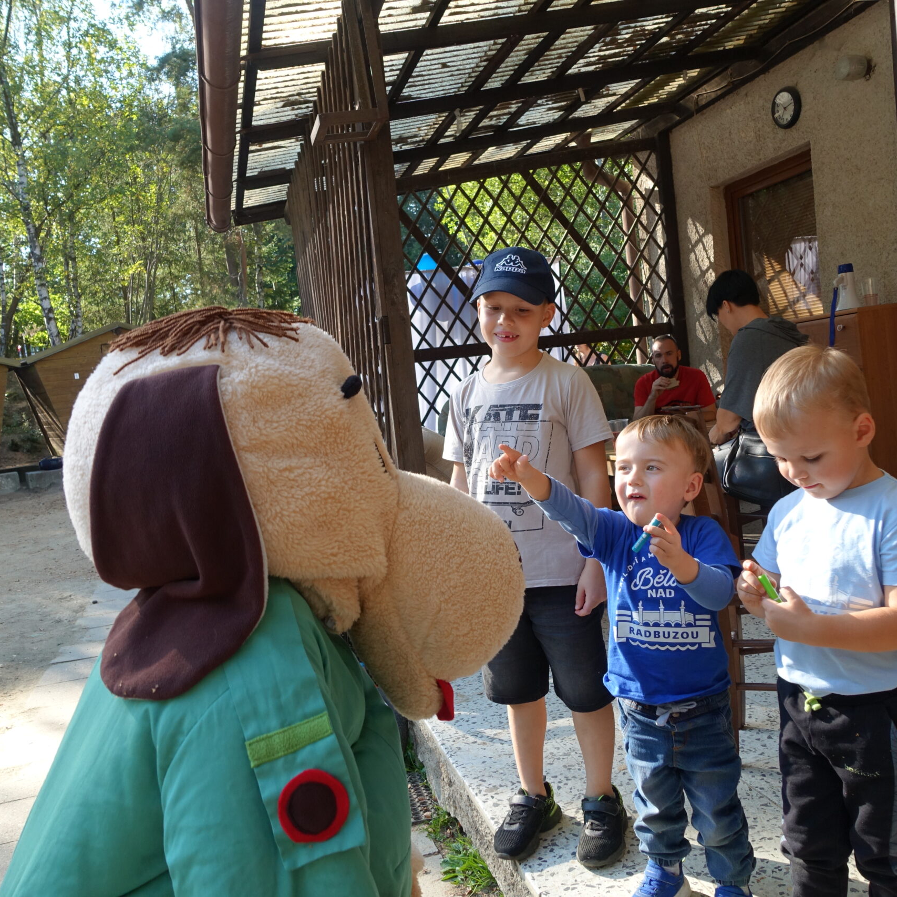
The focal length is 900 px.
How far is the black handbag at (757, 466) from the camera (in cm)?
254.9
